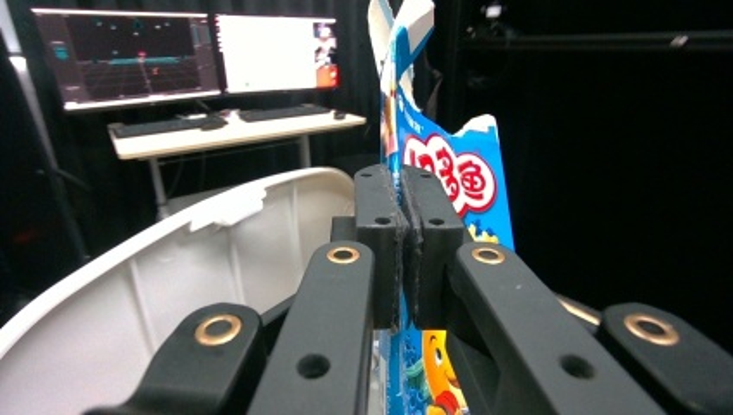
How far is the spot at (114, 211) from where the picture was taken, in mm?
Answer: 1805 mm.
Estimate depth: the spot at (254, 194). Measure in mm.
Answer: 126 mm.
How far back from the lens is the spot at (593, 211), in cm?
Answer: 118.9 cm.
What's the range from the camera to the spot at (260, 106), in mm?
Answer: 1973 mm.
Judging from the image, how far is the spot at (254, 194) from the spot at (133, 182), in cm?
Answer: 201.0 cm.
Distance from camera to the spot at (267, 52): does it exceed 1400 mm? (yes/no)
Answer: Yes.
